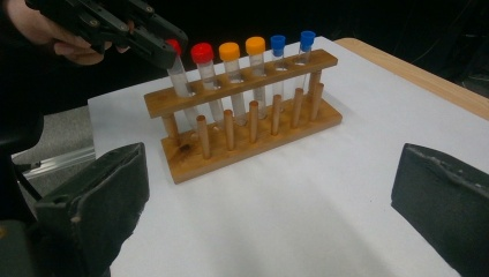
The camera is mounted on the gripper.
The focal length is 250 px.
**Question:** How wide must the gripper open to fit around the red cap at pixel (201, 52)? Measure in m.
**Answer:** 0.020

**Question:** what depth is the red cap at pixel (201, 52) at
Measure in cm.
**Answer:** 24.1

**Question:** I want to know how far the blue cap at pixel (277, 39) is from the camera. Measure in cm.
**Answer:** 28.5

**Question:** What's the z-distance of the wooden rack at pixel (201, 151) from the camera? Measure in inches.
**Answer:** 12.0

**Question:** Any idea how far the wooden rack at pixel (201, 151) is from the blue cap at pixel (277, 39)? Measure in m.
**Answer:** 0.158

